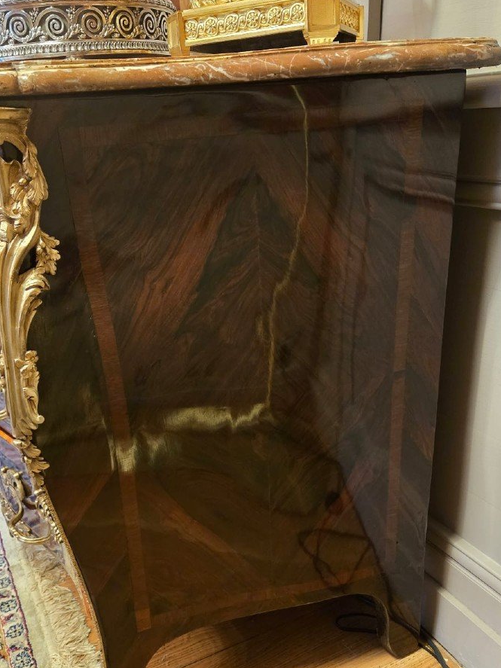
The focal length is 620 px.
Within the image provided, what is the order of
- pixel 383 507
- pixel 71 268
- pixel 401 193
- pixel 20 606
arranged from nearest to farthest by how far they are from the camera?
1. pixel 71 268
2. pixel 401 193
3. pixel 383 507
4. pixel 20 606

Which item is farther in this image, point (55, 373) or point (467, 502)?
point (467, 502)

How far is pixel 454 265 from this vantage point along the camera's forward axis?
0.74 m

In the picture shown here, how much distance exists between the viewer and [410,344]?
66 centimetres

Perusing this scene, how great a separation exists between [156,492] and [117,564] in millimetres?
89

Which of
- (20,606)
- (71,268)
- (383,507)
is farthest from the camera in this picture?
(20,606)

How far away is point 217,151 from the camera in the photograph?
52 cm

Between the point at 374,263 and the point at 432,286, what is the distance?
76 mm

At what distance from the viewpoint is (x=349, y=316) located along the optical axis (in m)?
0.62

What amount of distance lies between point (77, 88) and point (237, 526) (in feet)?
1.46

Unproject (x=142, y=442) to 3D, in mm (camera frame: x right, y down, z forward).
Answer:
(-103, 103, 584)

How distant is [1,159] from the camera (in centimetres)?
46

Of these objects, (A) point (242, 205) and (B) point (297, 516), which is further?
(B) point (297, 516)

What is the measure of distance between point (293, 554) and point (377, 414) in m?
0.19

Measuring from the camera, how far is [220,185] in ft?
1.75

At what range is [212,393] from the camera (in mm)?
592

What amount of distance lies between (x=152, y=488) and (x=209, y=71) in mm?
376

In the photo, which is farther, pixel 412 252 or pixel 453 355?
pixel 453 355

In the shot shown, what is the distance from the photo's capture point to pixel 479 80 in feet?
2.05

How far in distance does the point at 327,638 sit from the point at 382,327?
18.4 inches

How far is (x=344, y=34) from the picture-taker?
674mm

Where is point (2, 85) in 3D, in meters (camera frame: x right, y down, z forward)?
(-0.17, -0.17, 0.44)

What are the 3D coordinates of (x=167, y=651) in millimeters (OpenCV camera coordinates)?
(-113, 436, 823)
